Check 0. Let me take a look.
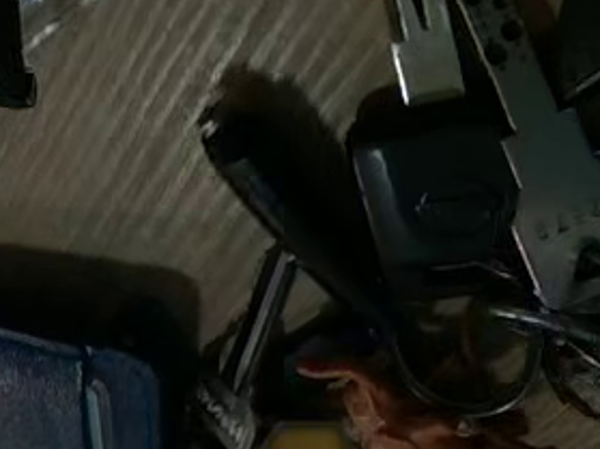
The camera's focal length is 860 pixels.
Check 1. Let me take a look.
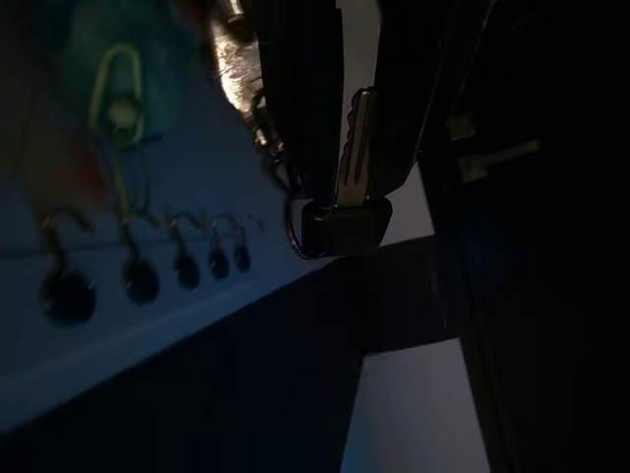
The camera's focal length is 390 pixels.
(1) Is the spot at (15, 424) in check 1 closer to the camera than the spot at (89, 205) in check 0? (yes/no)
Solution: yes
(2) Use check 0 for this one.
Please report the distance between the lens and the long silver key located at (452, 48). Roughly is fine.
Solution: 13cm
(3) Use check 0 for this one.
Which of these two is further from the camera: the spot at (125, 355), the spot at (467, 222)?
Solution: the spot at (125, 355)
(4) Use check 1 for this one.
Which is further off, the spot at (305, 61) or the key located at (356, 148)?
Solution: the key located at (356, 148)
